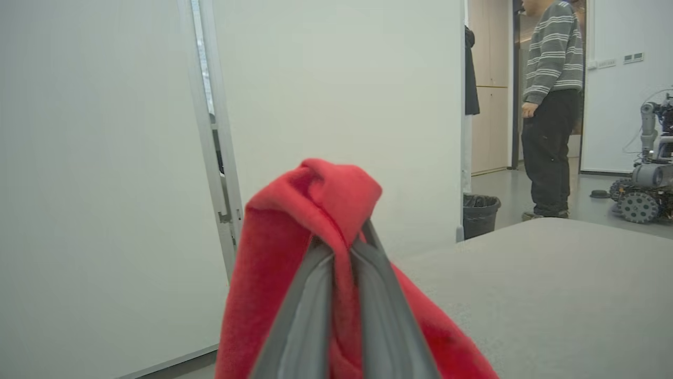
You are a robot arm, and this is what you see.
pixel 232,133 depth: 75.6 cm
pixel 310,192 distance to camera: 9.0 cm
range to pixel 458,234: 120.5 cm
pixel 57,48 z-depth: 56.5 cm
